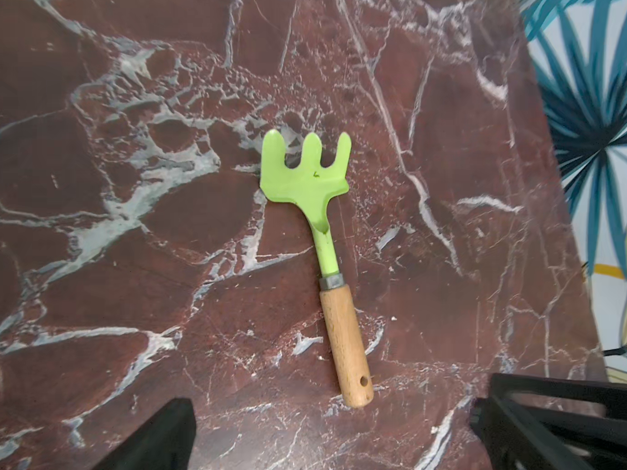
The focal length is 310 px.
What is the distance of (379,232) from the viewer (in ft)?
0.881

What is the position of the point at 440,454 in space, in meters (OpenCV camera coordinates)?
(0.114, 0.184, 0.263)

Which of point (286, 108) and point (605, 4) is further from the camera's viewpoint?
point (605, 4)

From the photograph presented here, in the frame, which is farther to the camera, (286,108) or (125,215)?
(286,108)

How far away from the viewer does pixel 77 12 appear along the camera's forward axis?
19.4cm

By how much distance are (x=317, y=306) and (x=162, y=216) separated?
119 mm

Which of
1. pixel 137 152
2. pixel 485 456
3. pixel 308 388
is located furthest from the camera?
pixel 485 456

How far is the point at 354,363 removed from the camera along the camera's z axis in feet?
0.702

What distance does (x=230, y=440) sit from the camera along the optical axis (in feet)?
0.638

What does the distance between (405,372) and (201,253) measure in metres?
0.190

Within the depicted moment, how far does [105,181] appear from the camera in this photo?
18.7cm

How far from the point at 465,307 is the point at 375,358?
0.122 meters

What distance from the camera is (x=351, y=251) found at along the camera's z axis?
0.253 metres

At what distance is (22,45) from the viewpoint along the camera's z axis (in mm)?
180

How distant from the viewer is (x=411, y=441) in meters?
0.253

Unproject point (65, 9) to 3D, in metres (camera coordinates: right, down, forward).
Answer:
(-0.142, -0.123, 0.191)

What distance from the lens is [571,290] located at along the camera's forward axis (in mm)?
405

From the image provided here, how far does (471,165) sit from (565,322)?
247mm

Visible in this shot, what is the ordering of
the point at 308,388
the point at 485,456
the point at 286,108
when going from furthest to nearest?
the point at 485,456, the point at 286,108, the point at 308,388

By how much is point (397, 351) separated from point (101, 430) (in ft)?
0.671

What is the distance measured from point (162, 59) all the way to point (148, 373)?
0.183 metres

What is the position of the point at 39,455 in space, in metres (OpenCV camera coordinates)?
(-0.131, 0.100, 0.159)
